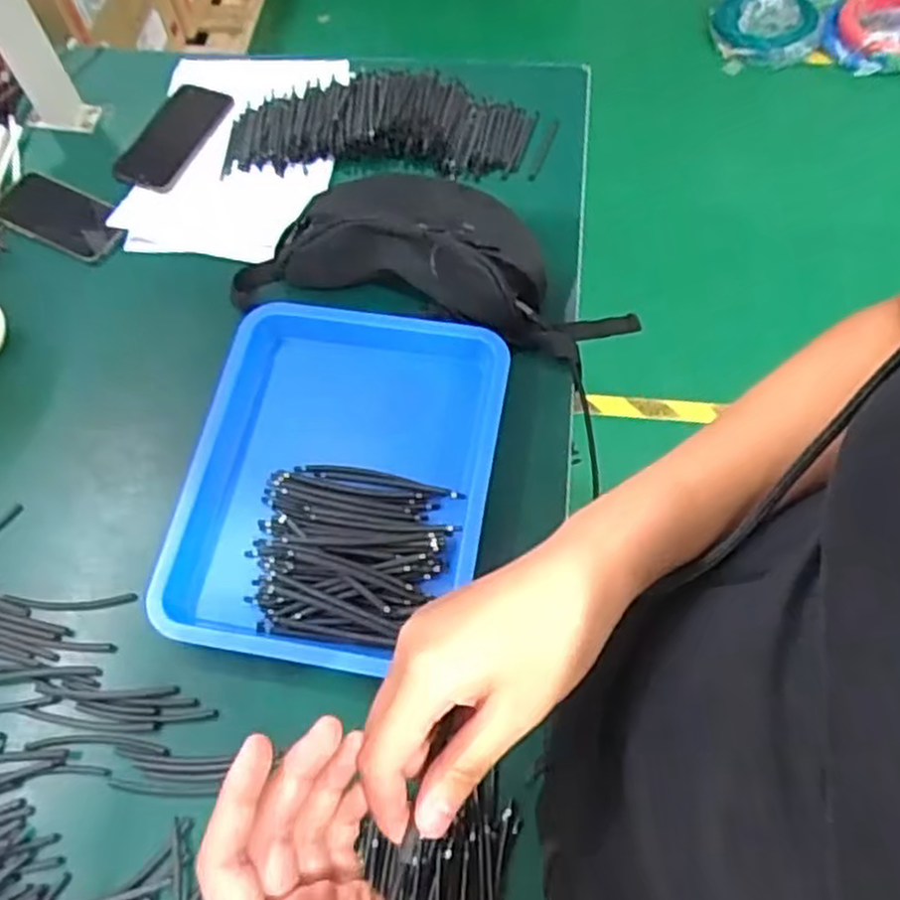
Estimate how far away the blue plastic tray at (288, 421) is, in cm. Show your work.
Edge pixels: (358, 311), (295, 663)
Real size ≈ 32.6 cm
Size in pixels = √((358 - 295)² + (663 - 311)²) = 358 px
Focal length ≈ 780 px
Depth = focal length · real size / size in pixels = 780 · 32.6 / 358 = 71.0 cm
